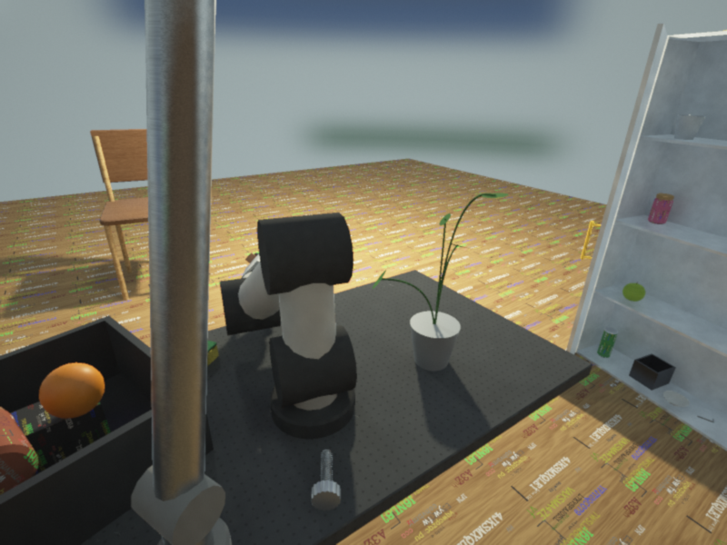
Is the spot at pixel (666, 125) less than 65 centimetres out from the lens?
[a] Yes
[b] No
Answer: [b] No
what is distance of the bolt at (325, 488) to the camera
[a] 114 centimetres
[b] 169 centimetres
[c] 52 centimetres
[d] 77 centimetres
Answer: [c] 52 centimetres
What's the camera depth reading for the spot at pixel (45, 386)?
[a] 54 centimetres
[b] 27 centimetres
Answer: [a] 54 centimetres
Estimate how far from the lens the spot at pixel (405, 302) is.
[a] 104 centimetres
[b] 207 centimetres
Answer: [a] 104 centimetres
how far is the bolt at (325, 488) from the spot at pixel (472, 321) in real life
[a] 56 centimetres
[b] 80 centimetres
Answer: [a] 56 centimetres
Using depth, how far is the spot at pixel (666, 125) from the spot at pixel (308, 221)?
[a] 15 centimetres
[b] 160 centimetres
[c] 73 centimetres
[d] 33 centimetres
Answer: [b] 160 centimetres
